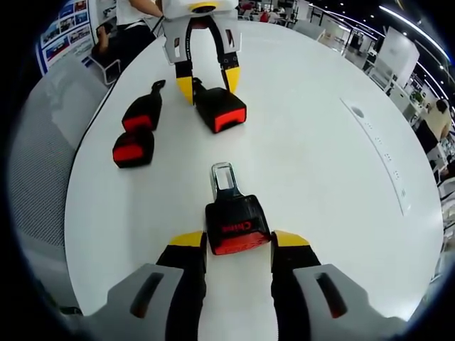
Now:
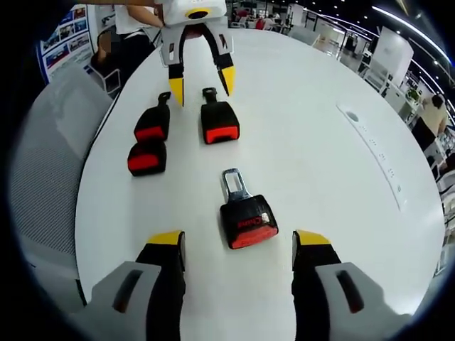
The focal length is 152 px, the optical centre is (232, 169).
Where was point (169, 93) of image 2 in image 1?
[164, 81]
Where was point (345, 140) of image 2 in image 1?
[351, 137]
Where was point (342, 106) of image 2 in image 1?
[347, 101]
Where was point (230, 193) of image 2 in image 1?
[219, 191]
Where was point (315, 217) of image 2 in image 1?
[315, 221]
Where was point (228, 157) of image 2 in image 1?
[220, 149]
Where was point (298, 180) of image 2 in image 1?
[298, 178]
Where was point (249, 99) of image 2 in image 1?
[248, 89]
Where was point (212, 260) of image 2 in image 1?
hidden
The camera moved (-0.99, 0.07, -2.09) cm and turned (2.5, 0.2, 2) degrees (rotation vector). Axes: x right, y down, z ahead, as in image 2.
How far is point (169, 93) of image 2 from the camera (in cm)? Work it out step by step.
Match in image 1: (164, 81)
Lens distortion: too large to triangulate
Depth by eye ≈ 28.5 cm
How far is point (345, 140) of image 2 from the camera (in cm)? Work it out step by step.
Match in image 1: (351, 137)
Lens distortion: too large to triangulate
Depth by eye ≈ 23.5 cm
